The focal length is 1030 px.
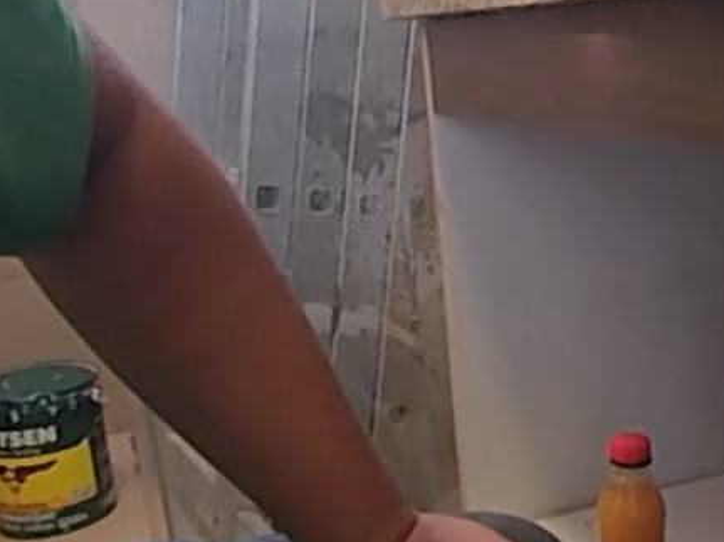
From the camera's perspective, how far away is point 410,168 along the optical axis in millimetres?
966

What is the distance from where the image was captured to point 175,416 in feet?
1.594

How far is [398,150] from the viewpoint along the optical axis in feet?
3.152

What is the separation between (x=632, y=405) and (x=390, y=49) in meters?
0.405

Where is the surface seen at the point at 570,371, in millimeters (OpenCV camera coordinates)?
(205, 99, 994)

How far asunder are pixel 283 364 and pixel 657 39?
9.93 inches

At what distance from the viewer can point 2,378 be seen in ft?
5.010

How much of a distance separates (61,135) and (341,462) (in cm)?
18.1

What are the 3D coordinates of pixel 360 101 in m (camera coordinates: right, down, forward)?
(0.001, -0.152, 0.950)

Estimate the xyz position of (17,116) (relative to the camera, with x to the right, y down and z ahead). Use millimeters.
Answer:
(-109, -49, 358)

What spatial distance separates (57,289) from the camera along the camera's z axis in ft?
1.535

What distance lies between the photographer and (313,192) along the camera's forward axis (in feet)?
3.218

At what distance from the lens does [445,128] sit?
3.243 feet

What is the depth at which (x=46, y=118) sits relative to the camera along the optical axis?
1.229 feet

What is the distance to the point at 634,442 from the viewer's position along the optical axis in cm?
72.8
